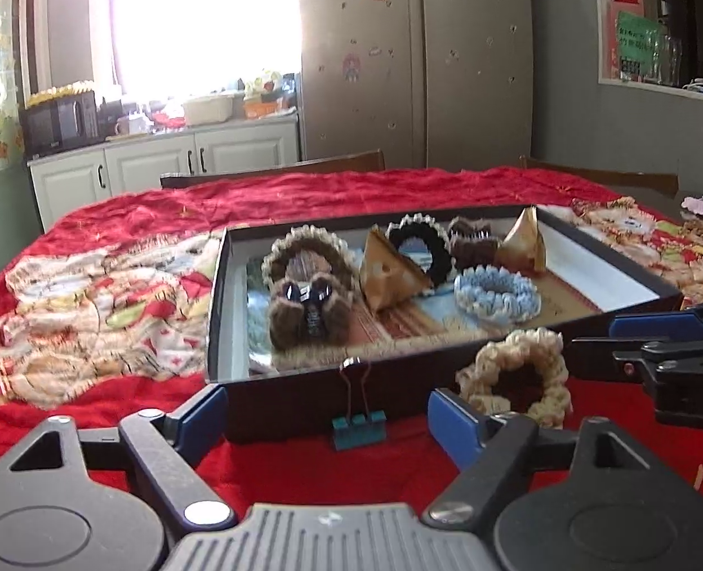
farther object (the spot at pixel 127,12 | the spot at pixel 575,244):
the spot at pixel 127,12
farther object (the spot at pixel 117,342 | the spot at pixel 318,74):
the spot at pixel 318,74
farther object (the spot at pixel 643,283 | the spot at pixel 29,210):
the spot at pixel 29,210
